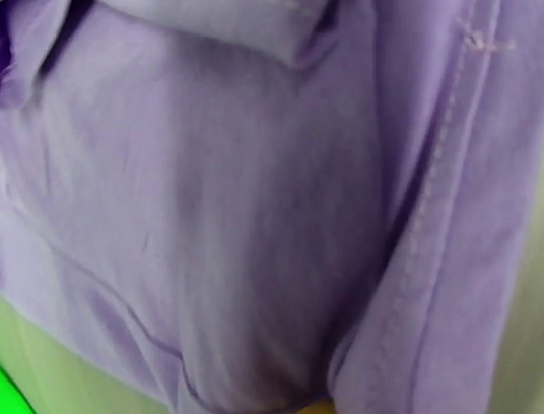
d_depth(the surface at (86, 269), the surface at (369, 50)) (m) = 0.064
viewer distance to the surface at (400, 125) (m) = 0.072
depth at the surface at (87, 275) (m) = 0.137
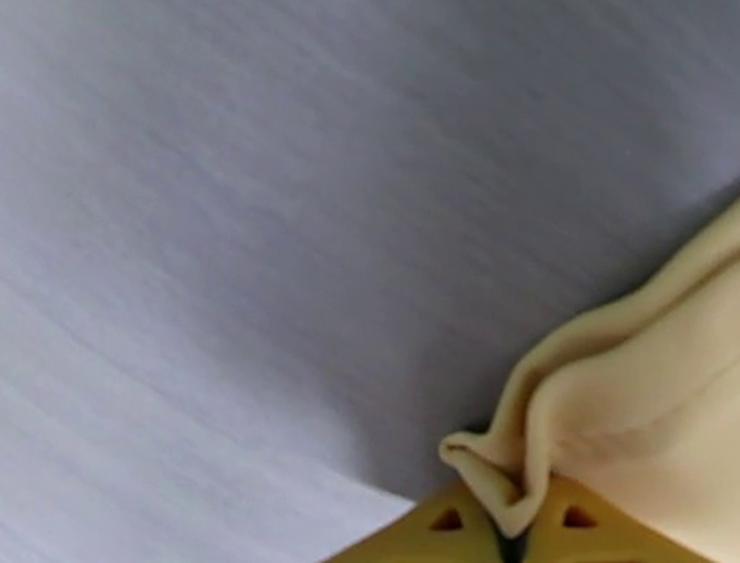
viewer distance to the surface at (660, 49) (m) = 0.056
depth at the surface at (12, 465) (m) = 0.115
